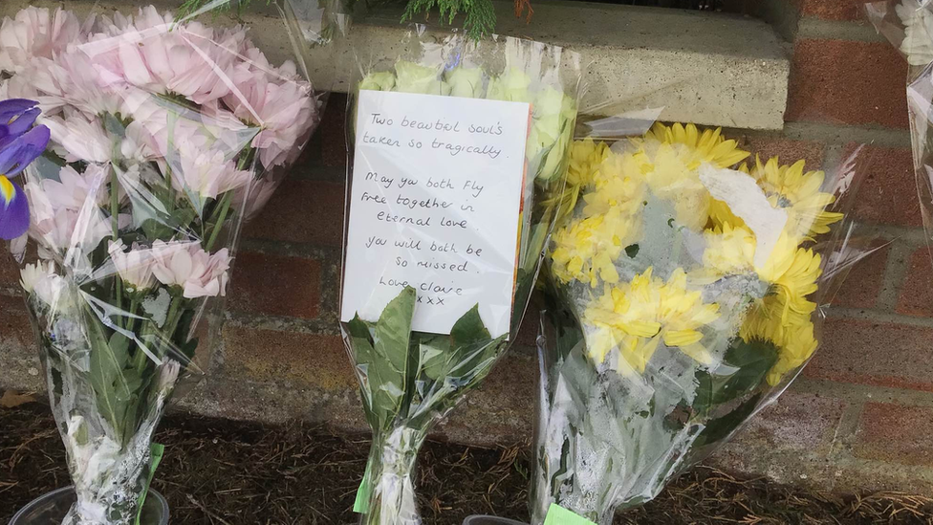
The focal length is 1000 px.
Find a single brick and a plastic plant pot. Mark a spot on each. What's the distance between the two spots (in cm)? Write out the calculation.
Single brick: pixel (288, 358), depth ≈ 89.9 cm
Plastic plant pot: pixel (65, 500), depth ≈ 76.3 cm
Offset in the image plane ≈ 17.4 cm
Depth offset = 89.9 - 76.3 = 13.6 cm
Distance = √(offset in the image plane² + depth offset²) = √(17.4² + 13.6²) = 22.1 cm
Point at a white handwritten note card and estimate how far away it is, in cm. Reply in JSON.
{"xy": [435, 207], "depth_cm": 66.2}
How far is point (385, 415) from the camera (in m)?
0.687
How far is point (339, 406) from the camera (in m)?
0.913
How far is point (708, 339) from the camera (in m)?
0.664
